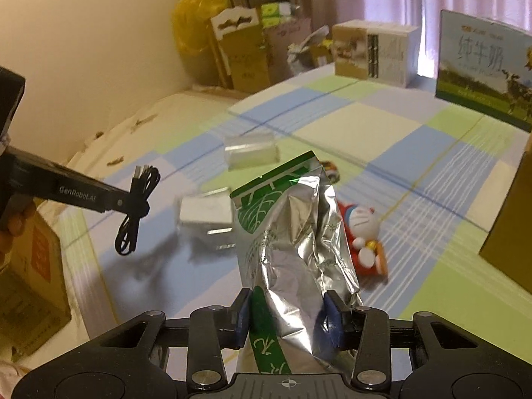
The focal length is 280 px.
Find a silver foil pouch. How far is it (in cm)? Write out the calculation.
Location: (290, 235)
Edge pixels: (239, 265), (351, 261)
Span in pixels = √((351 - 239)² + (265 - 261)²) = 112 px
True span ≈ 5.7 cm
Distance = focal length × true span / span in pixels = 280 × 5.7 / 112 = 14.2 cm
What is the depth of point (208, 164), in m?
0.41
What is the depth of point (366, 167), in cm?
35.8
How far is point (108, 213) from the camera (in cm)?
36.1
